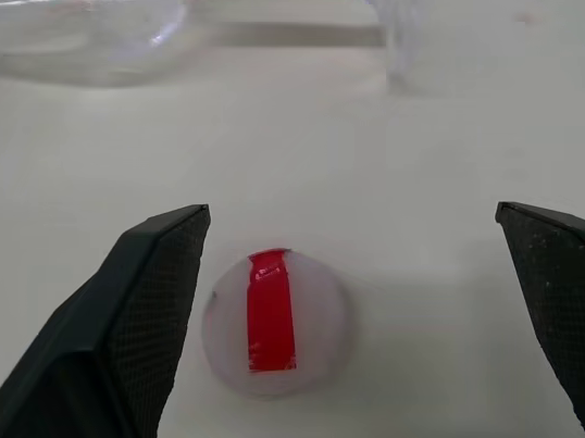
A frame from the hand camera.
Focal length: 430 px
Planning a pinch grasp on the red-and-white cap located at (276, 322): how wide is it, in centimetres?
3.7 cm
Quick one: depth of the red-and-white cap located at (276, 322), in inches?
4.0 in
